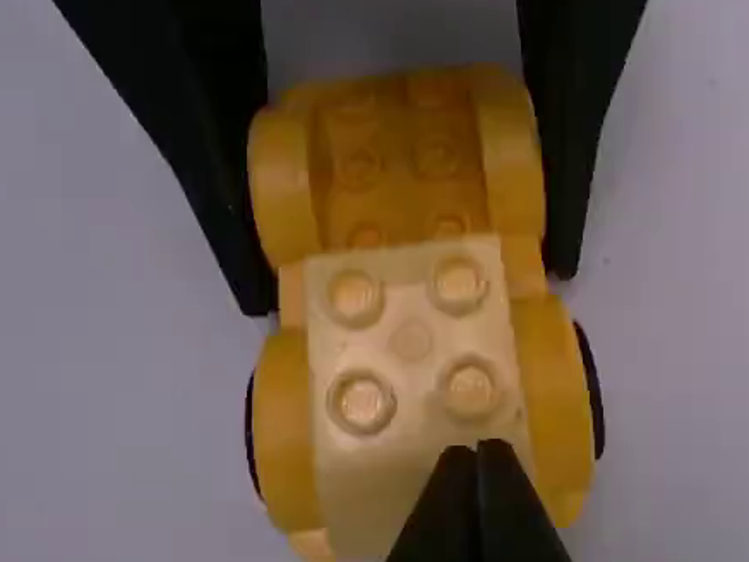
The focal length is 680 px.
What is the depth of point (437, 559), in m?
0.062
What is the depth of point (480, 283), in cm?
10.9
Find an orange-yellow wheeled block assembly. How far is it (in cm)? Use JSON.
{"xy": [425, 338], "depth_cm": 10.7}
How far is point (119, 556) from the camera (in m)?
0.132
